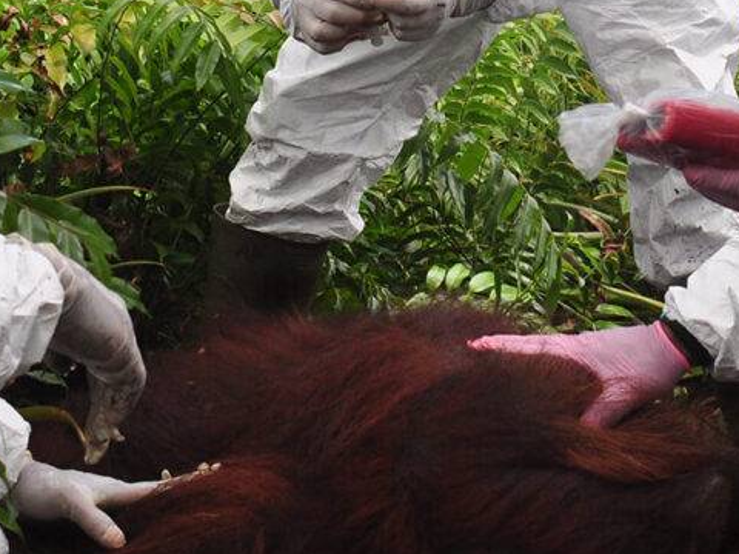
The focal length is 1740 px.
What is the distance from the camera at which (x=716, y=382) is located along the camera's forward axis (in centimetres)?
296

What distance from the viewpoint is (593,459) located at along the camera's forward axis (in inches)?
83.8

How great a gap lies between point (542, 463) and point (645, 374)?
1.59ft

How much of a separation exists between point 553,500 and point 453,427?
0.53ft

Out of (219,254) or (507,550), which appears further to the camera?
(219,254)

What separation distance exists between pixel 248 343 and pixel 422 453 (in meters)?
0.49

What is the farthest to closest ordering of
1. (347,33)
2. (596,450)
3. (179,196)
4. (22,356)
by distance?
(179,196), (347,33), (596,450), (22,356)

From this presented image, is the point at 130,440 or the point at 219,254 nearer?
the point at 130,440

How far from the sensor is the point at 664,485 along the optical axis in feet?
6.94

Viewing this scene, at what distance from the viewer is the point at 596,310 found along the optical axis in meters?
3.64

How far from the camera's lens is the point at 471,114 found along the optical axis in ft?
13.3

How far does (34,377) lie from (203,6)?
119cm

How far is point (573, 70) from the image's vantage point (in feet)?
14.5

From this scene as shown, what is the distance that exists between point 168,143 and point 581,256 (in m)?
0.99

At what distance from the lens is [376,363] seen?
2.32 meters

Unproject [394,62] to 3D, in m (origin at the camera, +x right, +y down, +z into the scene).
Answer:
(0.05, -0.39, 3.16)

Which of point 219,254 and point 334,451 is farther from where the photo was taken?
point 219,254

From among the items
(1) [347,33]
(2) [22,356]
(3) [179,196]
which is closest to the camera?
(2) [22,356]

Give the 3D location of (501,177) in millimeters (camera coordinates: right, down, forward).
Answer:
(273, -205, 3603)

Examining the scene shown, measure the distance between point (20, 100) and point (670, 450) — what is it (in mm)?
1803

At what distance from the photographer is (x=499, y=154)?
12.7 ft

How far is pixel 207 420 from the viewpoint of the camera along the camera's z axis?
2.36 m

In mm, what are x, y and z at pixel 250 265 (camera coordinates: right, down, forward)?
(-223, -21, 3250)
